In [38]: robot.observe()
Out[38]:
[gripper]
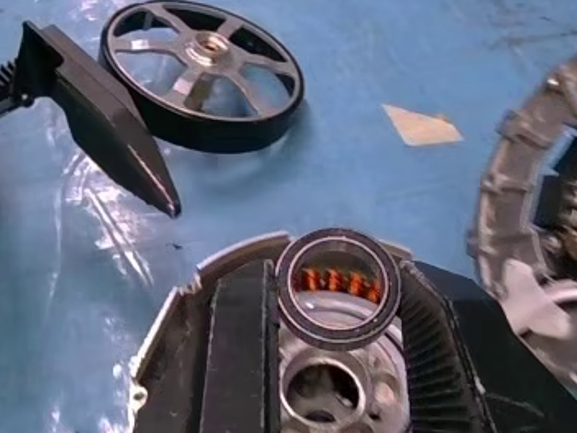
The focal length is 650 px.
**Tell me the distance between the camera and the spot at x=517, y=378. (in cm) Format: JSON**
{"value_cm": 7.0}

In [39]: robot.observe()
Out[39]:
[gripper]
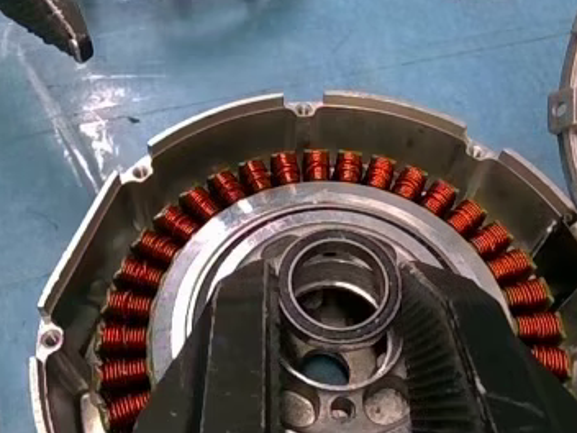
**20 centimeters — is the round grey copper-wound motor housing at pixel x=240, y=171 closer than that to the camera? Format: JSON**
{"value": true}

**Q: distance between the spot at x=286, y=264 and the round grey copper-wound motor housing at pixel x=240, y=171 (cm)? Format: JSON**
{"value_cm": 2.9}

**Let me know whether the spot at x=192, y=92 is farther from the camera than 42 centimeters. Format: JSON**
{"value": false}

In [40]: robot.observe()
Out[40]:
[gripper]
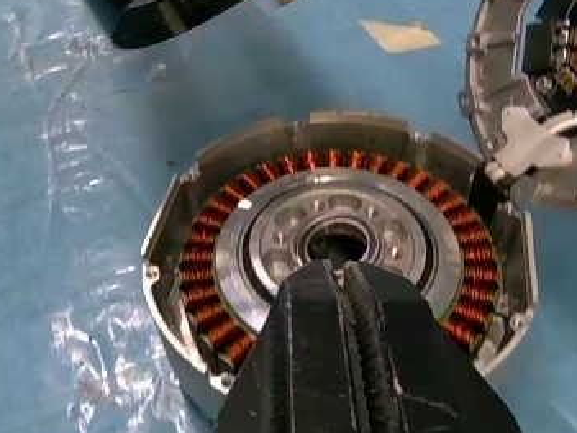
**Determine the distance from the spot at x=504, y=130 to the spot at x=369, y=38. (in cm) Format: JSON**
{"value_cm": 12.1}

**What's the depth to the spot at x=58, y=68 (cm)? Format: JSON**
{"value_cm": 25.6}

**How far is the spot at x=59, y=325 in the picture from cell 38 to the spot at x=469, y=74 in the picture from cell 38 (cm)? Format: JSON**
{"value_cm": 20.9}

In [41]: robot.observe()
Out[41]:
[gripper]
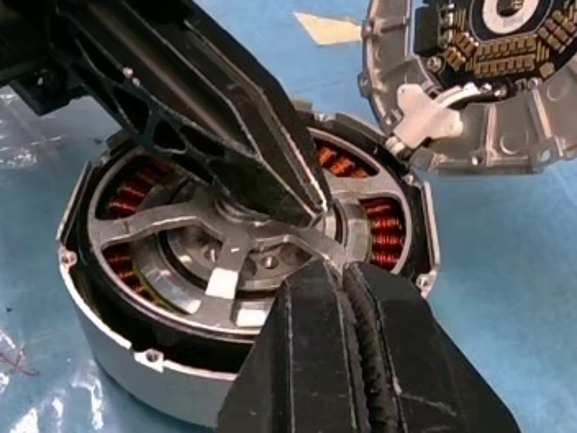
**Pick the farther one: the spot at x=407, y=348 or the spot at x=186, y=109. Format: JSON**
{"value": "spot at x=186, y=109"}

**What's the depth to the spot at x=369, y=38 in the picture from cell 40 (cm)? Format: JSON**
{"value_cm": 27.1}

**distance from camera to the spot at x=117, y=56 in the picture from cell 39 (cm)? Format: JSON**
{"value_cm": 17.4}

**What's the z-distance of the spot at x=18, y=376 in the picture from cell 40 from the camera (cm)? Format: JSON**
{"value_cm": 16.6}

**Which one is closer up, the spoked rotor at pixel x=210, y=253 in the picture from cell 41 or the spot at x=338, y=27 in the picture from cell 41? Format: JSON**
{"value": "spoked rotor at pixel x=210, y=253 in the picture from cell 41"}

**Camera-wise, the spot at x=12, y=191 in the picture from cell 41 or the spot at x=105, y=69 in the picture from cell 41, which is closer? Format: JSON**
{"value": "spot at x=105, y=69 in the picture from cell 41"}

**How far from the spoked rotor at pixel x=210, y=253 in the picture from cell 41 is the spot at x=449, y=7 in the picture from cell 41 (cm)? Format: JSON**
{"value_cm": 9.2}

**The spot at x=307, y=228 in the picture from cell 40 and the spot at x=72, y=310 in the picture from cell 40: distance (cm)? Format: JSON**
{"value_cm": 7.2}

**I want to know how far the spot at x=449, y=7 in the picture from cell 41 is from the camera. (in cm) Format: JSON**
{"value_cm": 17.3}

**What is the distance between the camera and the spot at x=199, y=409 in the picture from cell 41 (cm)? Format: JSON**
{"value_cm": 14.0}

